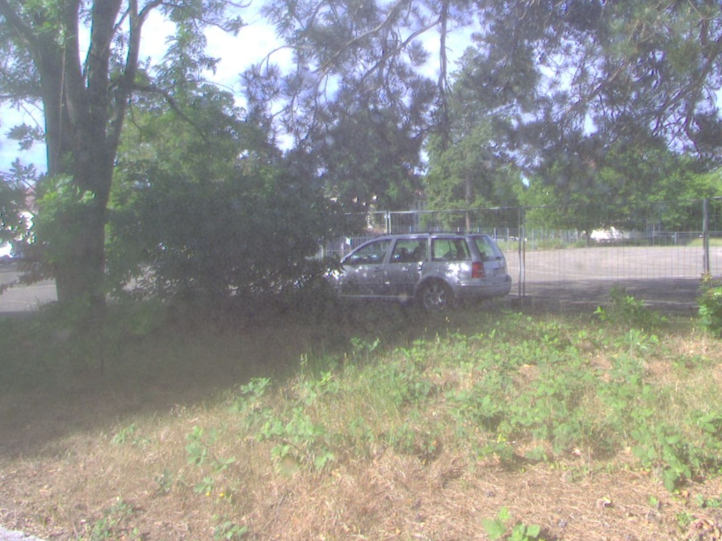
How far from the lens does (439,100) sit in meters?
9.09

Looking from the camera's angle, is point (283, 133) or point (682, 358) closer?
point (682, 358)

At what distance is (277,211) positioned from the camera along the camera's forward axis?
29.1 ft

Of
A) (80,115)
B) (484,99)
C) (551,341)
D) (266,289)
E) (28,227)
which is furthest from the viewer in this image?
(484,99)

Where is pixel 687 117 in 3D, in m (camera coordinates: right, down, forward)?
(5.72, -2.59, 10.89)

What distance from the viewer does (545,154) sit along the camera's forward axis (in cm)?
1395

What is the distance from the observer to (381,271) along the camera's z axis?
1182 cm

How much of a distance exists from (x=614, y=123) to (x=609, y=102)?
1.44ft

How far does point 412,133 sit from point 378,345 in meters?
3.27

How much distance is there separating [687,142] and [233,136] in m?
8.26

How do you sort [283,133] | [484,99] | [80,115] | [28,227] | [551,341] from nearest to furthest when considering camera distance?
[28,227] < [551,341] < [80,115] < [283,133] < [484,99]

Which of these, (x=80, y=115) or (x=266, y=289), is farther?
(x=266, y=289)

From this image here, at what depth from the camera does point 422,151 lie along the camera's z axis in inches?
403

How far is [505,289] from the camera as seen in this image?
11.4 meters

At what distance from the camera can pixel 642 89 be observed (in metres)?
13.3

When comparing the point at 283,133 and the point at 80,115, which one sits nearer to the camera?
the point at 80,115

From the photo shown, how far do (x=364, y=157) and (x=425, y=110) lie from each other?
107 centimetres

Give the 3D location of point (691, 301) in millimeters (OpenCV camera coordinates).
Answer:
(7042, 631, 13421)

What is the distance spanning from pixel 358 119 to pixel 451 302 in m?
3.70

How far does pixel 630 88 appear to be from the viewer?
36.5 ft

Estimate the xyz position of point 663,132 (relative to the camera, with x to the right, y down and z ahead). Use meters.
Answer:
(5.60, -2.44, 11.51)

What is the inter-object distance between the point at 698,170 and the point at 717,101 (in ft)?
4.51

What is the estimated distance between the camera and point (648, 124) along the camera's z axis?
1121 centimetres
